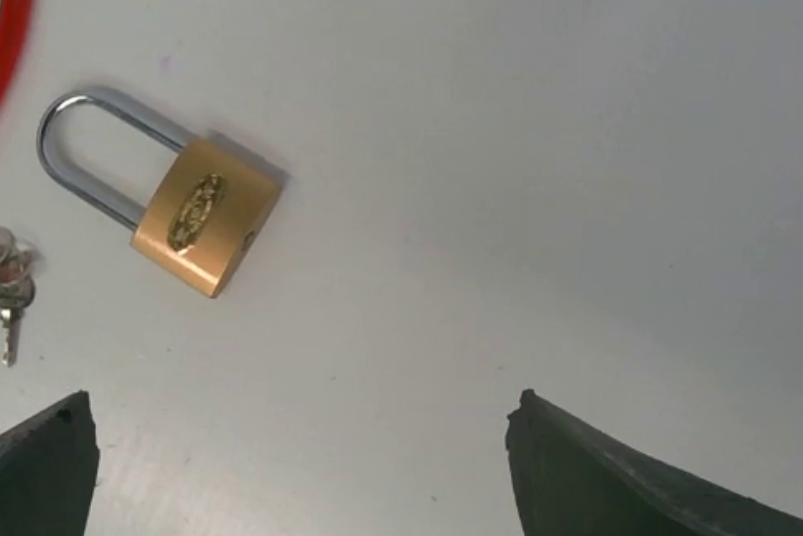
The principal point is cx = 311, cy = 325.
Q1. Relative to the camera, what is the 3D location of the key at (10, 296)? Give three values in cm along the axes x right, y down, z forward.
A1. -14.2, -1.4, 33.4

Q2. How many cm is the silver shackle from the camera along each axis? The axes are x right, y down, z forward; give signed x, y, z.
A2. -9.7, -10.5, 32.9

Q3. in camera coordinates (x right, y down, z forward), what is the position of the brass padlock? use cm.
A3. -5.0, -4.2, 30.6

